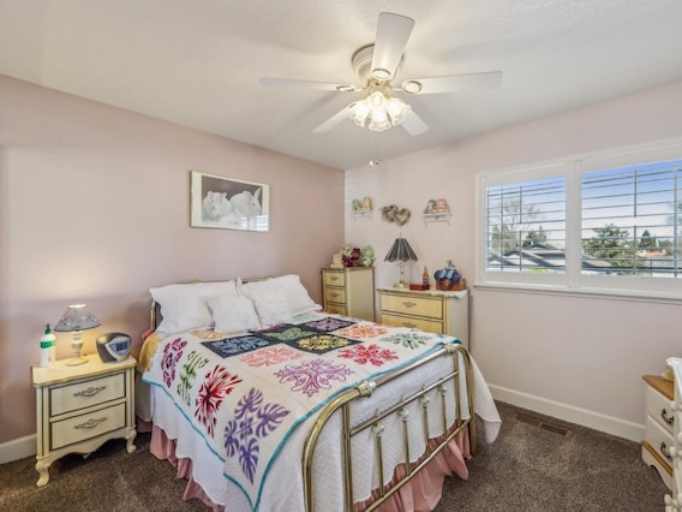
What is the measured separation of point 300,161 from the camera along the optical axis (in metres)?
3.86

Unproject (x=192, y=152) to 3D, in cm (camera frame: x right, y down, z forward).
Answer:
(-135, -95, 299)

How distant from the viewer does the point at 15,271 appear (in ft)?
7.31

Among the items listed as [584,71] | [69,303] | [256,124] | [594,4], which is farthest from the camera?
[256,124]

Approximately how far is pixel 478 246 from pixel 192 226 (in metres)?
2.70

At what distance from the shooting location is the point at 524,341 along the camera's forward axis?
9.00 ft

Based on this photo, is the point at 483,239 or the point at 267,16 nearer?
the point at 267,16

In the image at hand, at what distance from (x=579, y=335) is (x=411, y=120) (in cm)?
214

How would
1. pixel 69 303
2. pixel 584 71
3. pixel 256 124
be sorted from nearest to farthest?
pixel 584 71 < pixel 69 303 < pixel 256 124

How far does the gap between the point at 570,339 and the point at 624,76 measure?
1.92 metres

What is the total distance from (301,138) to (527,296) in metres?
2.57

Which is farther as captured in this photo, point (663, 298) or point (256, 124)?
point (256, 124)

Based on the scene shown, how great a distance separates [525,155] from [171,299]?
127 inches

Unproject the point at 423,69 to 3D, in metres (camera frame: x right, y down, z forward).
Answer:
(0.52, -1.15, 1.94)

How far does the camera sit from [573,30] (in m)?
1.59

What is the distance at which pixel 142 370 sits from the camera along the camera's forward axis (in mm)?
2478

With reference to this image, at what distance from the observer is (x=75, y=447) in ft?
6.85

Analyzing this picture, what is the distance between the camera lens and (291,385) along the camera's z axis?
4.88 ft

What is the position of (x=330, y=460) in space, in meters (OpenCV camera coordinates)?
(-0.04, 0.80, 1.25)

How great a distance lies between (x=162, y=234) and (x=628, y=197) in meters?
3.70

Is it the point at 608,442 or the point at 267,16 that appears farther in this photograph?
the point at 608,442

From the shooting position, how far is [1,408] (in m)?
2.21

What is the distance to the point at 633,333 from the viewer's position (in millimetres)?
2215
